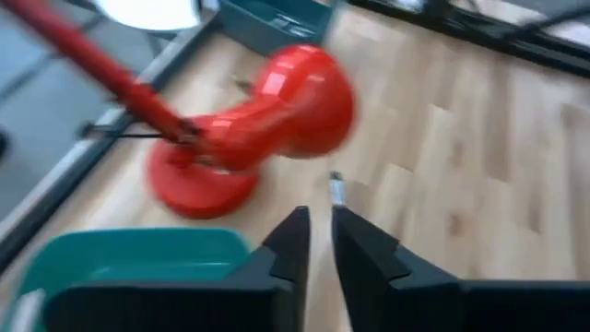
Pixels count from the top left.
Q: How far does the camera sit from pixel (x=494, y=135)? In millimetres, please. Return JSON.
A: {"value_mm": 483}
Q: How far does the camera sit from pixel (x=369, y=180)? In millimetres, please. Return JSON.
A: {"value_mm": 426}
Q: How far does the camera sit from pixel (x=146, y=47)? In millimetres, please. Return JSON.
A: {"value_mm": 1784}
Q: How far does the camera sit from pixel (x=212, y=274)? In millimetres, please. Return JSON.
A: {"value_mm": 346}
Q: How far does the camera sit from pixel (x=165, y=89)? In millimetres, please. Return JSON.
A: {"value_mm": 474}
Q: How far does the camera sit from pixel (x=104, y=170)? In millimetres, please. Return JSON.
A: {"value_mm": 399}
